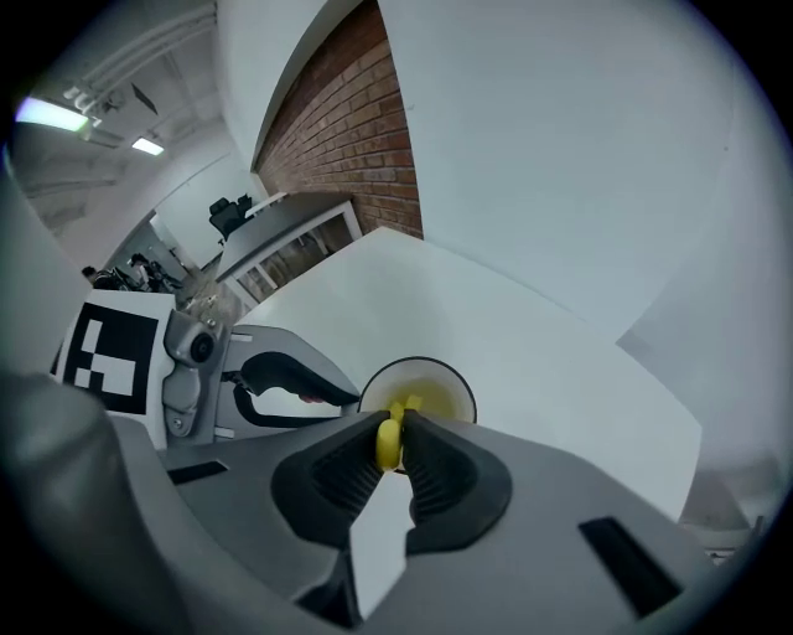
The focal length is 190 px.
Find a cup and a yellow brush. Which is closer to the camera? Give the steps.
Cup: at (436, 381), depth ≈ 13.1 cm
Yellow brush: at (392, 442), depth ≈ 9.4 cm
Compare the depths: 9.4 < 13.1
Closer: yellow brush
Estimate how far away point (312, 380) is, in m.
0.133
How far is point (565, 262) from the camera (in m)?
0.190
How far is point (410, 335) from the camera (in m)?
0.260
